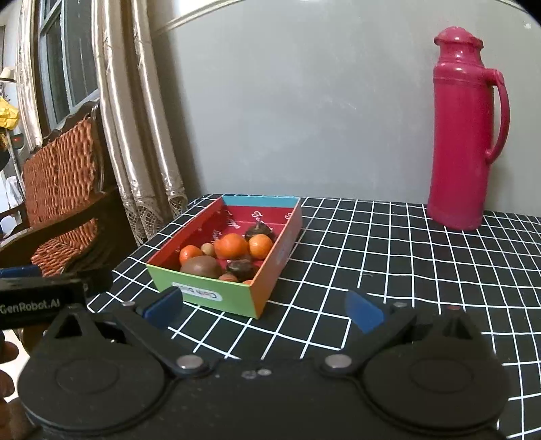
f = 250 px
Seen from the camera, the checked table at pixel (406, 264) lies at a depth of 33.9 centimetres.
Measured from the camera, the tall pink thermos jug at pixel (463, 135) is 31.0 centimetres away.
Straight-line distance, the tall pink thermos jug at pixel (463, 135) to the colourful cardboard box at pixel (203, 287): 48.3 centimetres.
The depth gap between the colourful cardboard box at pixel (203, 287) and the farther point (386, 139) is 19.2 centimetres.
Ranking point (261, 189) and the brown kiwi-like fruit at pixel (201, 265) by depth, the farther comes out as point (261, 189).
The depth of point (319, 78) is 48.4 centimetres.
